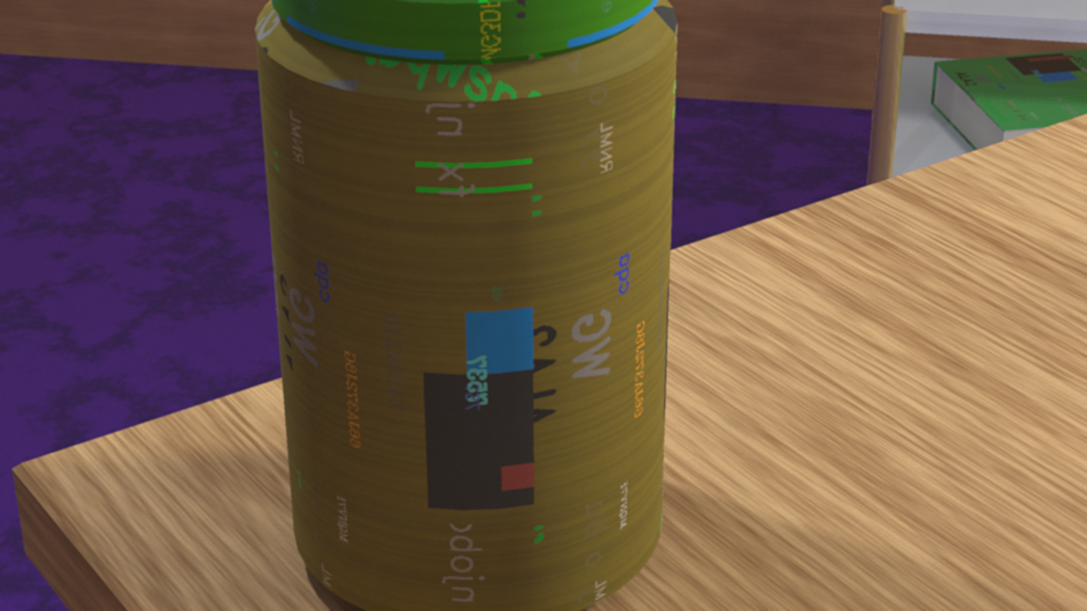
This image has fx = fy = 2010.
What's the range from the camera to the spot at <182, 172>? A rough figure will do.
About 109 inches.
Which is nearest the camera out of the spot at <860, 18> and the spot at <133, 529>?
Looks like the spot at <133, 529>.
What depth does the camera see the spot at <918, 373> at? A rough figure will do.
It's 21 inches away.
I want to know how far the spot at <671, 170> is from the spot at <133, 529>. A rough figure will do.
Roughly 6 inches.
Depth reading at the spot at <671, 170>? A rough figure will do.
About 16 inches.
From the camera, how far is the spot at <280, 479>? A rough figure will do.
Around 19 inches.
